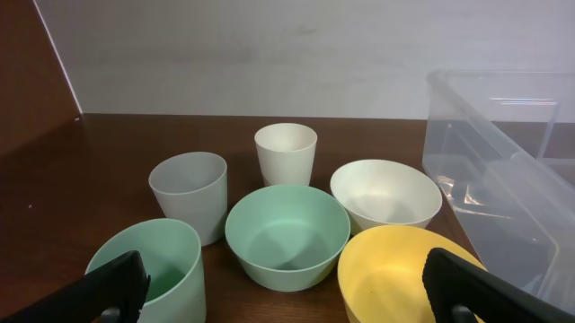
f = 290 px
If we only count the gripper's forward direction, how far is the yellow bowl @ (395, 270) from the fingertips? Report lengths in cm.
13.6 cm
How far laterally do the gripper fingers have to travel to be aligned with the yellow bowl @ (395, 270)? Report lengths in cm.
10.4 cm right
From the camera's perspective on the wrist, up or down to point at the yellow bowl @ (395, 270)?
down
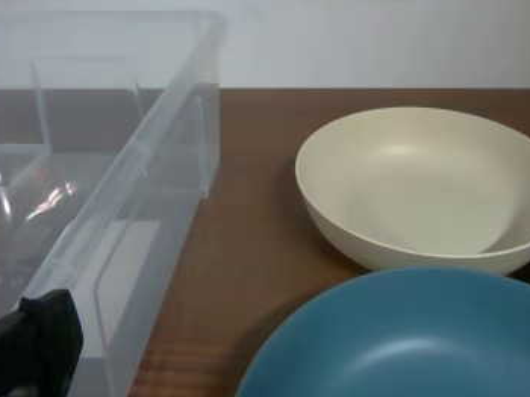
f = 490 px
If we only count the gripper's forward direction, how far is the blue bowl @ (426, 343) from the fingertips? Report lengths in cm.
13.2 cm
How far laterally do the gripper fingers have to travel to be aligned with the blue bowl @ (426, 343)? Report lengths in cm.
6.2 cm right
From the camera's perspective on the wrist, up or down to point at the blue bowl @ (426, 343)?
down
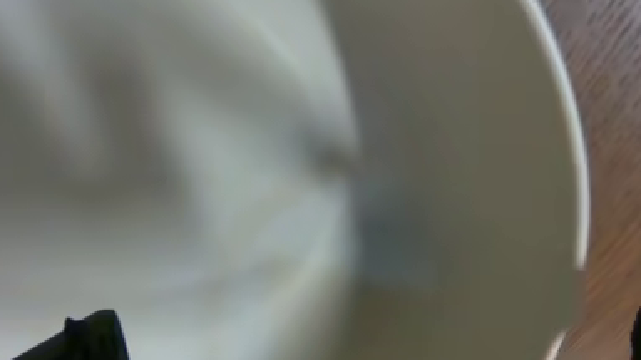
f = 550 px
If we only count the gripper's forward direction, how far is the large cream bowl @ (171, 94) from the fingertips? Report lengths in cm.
4.6 cm
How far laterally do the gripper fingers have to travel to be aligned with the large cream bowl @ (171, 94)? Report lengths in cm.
4.5 cm left
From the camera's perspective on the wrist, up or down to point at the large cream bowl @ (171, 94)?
up
